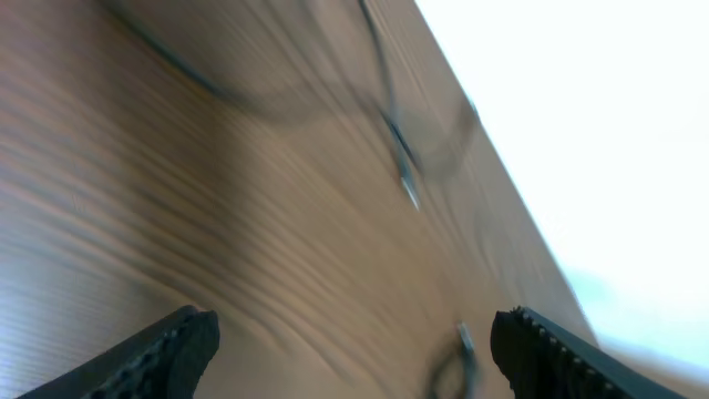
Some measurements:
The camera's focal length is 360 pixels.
does the point at (234, 328) sit closer to the lens than the point at (334, 367) does
=> yes
Say the depth of the point at (58, 334).
=> 20.6 cm
Which object, the point at (545, 335) or the point at (562, 83), has more distance to the camera?
=> the point at (562, 83)
Work out how far the point at (58, 334) is from the point at (243, 188).
=> 13.9 cm
Compared with the point at (499, 222), is the point at (243, 188) farther from the camera?
=> no
